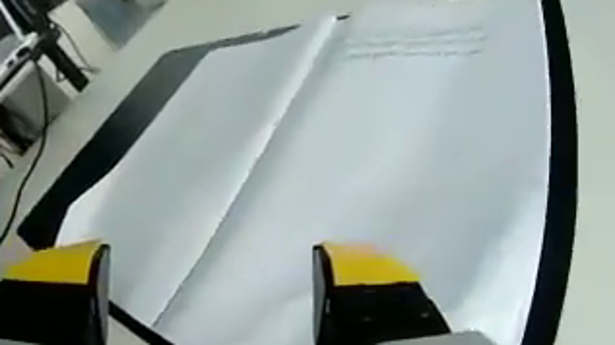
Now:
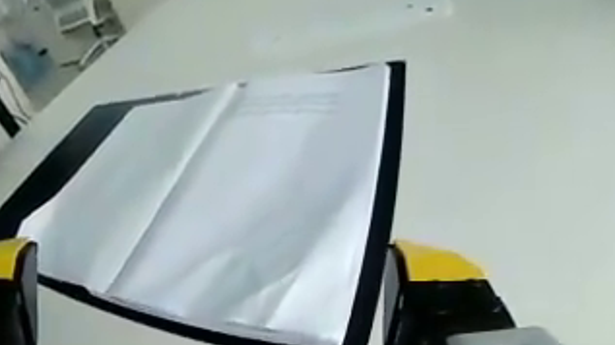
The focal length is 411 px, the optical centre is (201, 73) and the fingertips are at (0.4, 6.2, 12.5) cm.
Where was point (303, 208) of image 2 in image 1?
[454, 179]
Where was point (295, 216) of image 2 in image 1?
[444, 190]
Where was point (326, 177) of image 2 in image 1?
[481, 136]
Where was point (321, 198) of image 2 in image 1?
[477, 165]
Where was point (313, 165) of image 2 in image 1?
[460, 121]
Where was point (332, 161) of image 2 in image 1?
[487, 116]
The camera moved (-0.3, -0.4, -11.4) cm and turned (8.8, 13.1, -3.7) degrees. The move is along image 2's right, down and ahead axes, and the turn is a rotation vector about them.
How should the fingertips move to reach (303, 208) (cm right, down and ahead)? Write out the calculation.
Same point in image 1: (454, 179)
Lens distortion: too large to triangulate
Depth by eye ≈ 28.6 cm
Right of the camera ≈ 7.6 cm
Down from the camera ≈ 10.0 cm
From the fingertips = (right, down, depth) - fingertips = (7.6, 10.0, 28.6) - (0.4, 6.2, 12.5) = (7.2, 3.8, 16.1) cm
Between the fingers? no
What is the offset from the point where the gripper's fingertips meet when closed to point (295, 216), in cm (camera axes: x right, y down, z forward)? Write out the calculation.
Same point in image 1: (444, 190)
Lens distortion: too large to triangulate
Depth by eye ≈ 28.2 cm
Right of the camera ≈ 6.9 cm
Down from the camera ≈ 10.5 cm
From the fingertips = (right, down, depth) - fingertips = (6.9, 10.5, 28.2) - (0.4, 6.2, 12.5) = (6.5, 4.3, 15.7) cm
Between the fingers? no
